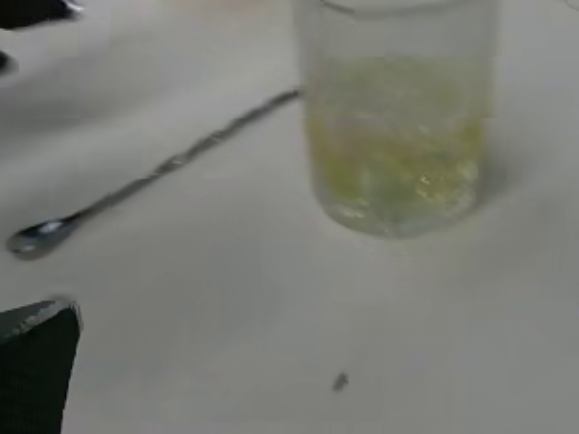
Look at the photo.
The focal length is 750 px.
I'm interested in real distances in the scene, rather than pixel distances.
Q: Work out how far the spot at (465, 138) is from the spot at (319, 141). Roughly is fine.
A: 53 mm
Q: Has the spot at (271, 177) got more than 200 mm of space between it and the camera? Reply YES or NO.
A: YES
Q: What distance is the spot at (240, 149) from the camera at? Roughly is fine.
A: 341 mm
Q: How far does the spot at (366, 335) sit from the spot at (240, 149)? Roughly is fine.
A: 117 mm
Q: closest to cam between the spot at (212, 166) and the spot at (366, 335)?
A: the spot at (366, 335)
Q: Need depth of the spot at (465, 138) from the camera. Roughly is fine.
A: 275 mm
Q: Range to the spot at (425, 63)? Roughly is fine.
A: 243 mm
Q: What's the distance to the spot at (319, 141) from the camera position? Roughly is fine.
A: 283 mm
